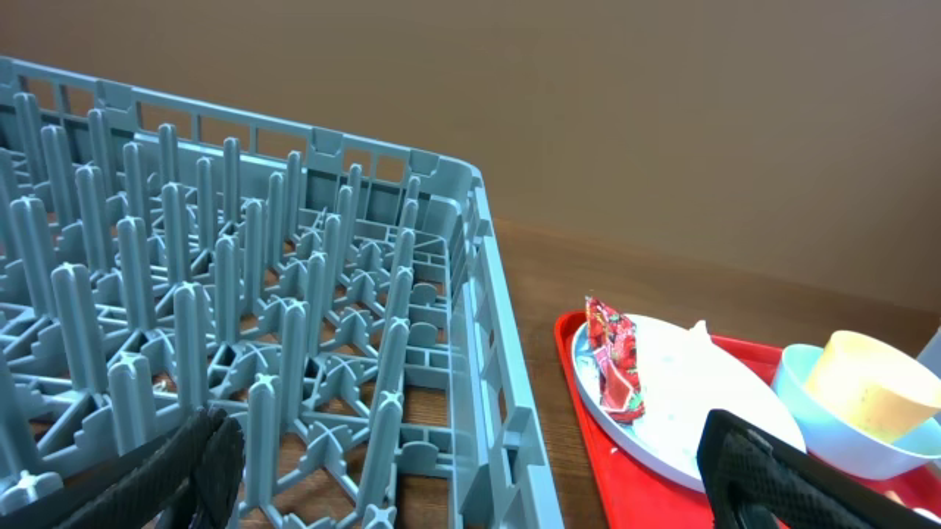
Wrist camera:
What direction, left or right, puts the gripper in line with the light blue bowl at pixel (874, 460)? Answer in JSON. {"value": "right"}
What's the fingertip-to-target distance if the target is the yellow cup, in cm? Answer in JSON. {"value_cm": 37.3}
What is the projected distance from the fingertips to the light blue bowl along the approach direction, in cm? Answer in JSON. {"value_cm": 17.7}
